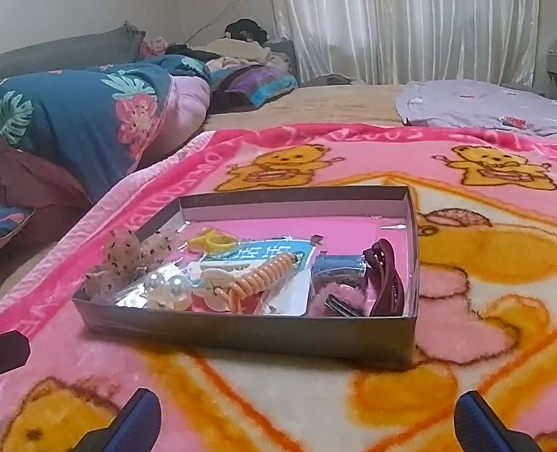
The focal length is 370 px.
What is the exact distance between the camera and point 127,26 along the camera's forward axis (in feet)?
6.240

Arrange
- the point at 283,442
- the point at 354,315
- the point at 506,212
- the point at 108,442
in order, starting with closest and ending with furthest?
the point at 108,442 → the point at 283,442 → the point at 354,315 → the point at 506,212

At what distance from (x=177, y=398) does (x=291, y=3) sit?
290.3 cm

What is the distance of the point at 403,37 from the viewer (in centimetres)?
234.6

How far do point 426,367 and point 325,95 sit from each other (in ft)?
4.408

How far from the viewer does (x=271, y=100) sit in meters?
1.446

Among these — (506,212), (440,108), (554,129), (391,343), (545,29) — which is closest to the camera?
(391,343)

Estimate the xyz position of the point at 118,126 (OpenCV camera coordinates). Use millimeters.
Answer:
(-299, -198, 624)

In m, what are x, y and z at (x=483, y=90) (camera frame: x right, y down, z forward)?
(0.862, -0.635, 1.333)

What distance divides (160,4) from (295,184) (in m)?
2.667

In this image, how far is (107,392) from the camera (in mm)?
238

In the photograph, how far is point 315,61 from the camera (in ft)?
8.669

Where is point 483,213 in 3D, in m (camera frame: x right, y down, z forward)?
(0.248, -0.024, 0.396)

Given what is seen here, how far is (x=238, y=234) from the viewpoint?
438 mm

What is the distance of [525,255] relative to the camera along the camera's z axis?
0.307 meters

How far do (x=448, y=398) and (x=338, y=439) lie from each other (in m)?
0.075

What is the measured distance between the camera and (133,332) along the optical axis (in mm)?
290

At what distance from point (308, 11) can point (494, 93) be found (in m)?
1.741

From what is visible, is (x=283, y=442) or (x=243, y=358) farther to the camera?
(x=243, y=358)

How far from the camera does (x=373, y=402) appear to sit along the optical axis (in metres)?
0.199

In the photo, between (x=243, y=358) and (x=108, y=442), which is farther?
(x=243, y=358)

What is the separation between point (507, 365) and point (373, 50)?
8.991 feet

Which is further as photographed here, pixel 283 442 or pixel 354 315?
pixel 354 315
